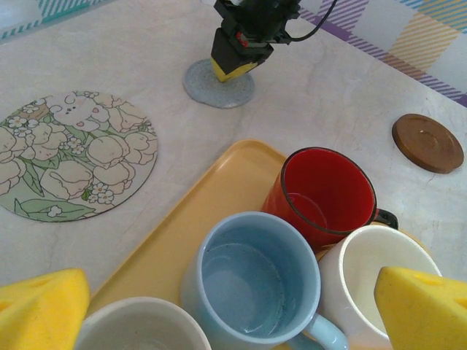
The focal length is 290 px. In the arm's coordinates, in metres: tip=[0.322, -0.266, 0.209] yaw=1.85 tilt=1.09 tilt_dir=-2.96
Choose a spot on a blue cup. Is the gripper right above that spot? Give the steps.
Blue cup: at (248, 281)
Going straight down, the gripper lands at: (204, 324)
Error right in the image ≈ 0.050 m
Error up in the image ≈ 0.052 m
Image right, in the arm's axes = (cos(yaw), sin(yaw)) = (cos(1.85), sin(1.85)) = (-0.276, 0.961)
Image up, in the arm's axes = (-sin(yaw), cos(yaw)) = (-0.961, -0.276)
Move = error right × image right + error up × image up = 0.050 × (-0.276, 0.961) + 0.052 × (-0.961, -0.276) = (-0.064, 0.034) m
Goal = tip + move = (0.322, -0.266) + (-0.064, 0.034) = (0.258, -0.232) m
Distance to move = √((-0.064)² + 0.034²) = 0.072 m
Lined up (within 0.02 m)? 0.072 ≥ 0.02, so no
